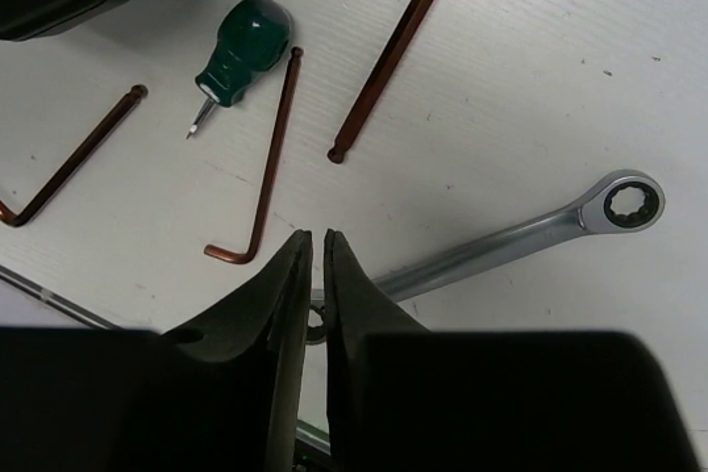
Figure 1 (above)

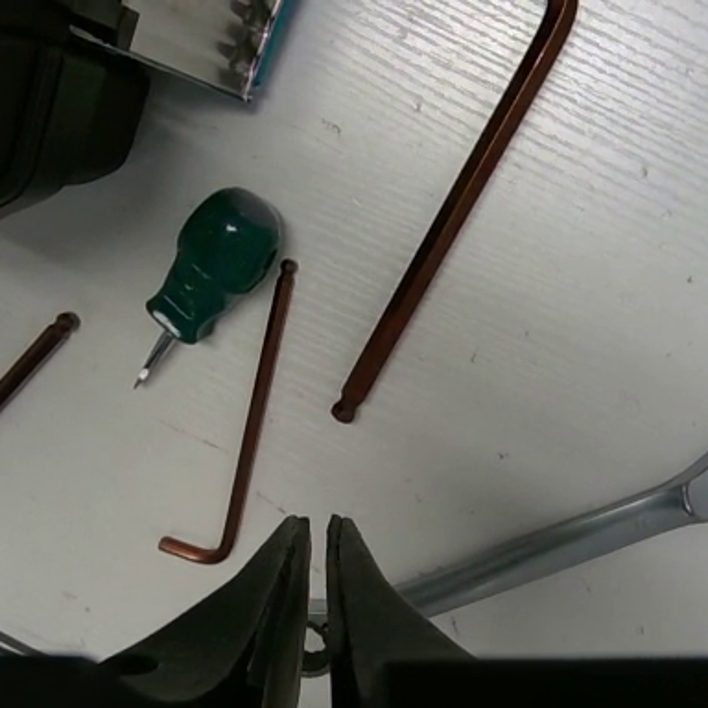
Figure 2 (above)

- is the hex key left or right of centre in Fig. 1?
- Left
